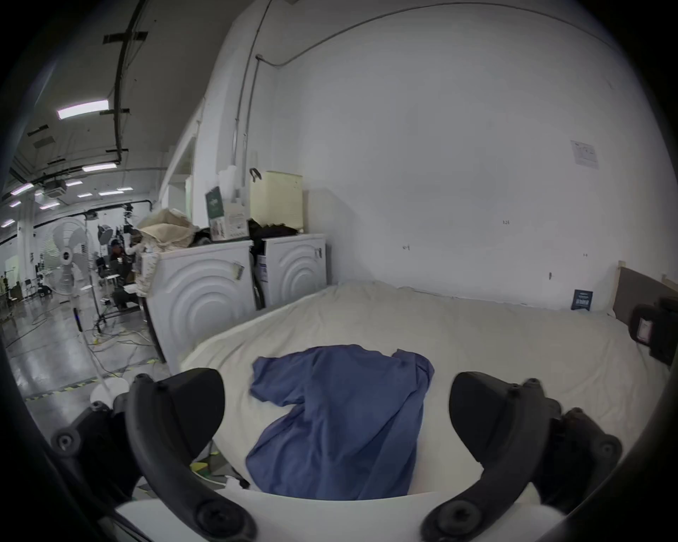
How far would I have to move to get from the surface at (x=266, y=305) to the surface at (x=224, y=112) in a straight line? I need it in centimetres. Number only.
194.0
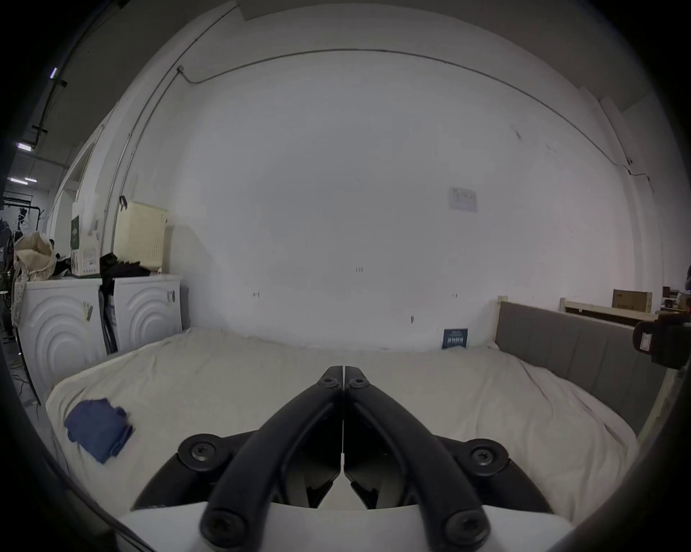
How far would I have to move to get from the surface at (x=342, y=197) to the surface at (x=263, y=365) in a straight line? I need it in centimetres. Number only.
100.7
